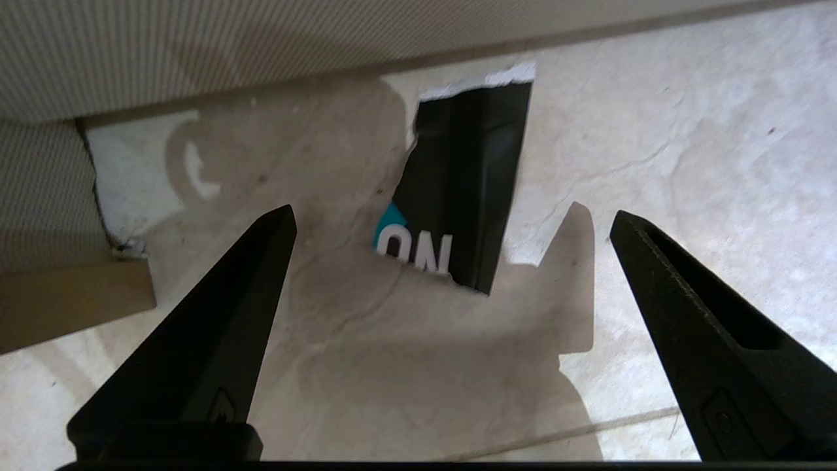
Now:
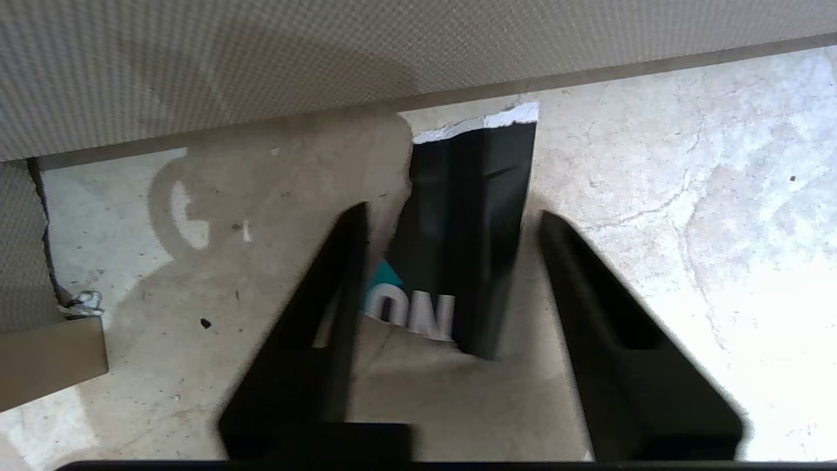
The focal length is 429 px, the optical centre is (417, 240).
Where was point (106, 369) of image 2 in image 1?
[154, 304]
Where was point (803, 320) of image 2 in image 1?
[774, 261]
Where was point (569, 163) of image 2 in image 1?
[564, 119]
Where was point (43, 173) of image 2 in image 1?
[88, 131]
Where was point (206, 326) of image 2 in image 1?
hidden
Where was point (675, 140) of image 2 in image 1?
[664, 95]
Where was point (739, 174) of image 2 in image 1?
[722, 127]
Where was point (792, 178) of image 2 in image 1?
[771, 130]
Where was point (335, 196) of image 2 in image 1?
[351, 150]
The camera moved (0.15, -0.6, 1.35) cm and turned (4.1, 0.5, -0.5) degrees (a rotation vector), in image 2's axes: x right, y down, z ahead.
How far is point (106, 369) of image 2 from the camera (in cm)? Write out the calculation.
In image 1: (154, 304)
Lens distortion: small
Without the rotation = (154, 304) rotated by (-4.1, -0.5, 0.5) degrees = (145, 334)
Shift in x = 145 - 106 = 39 px
Pixels from centre = 145 - 417 = -272 px
Depth = (focal length * move right - pixels from centre * move ahead) / shift = (429 * 0.15 - (-272) * 1.35) / 39 = (64.35 - (-367.2)) / 39 = 431.55 / 39 = 11.1 cm
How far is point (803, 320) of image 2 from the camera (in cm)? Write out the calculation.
In image 1: (774, 261)
Lens distortion: small
Without the rotation = (774, 261) rotated by (-4.1, -0.5, 0.5) degrees = (770, 295)
Shift in x = 770 - 803 = -33 px
Pixels from centre = 770 - 417 = 353 px
Depth = (focal length * move right - pixels from centre * move ahead) / shift = (429 * 0.15 - 353 * 1.35) / (-33) = (64.35 - 476.55) / (-33) = -412.2 / (-33) = 12.5 cm
